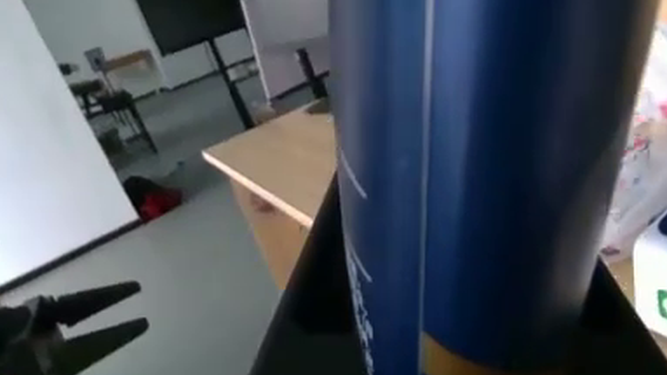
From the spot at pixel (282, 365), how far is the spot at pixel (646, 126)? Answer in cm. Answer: 52
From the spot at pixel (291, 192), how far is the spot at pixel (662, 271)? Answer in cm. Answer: 52
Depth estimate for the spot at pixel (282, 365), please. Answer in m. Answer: 0.07
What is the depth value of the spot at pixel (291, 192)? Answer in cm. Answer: 74
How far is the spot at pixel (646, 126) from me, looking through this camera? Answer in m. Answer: 0.50
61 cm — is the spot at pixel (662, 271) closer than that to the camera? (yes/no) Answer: yes
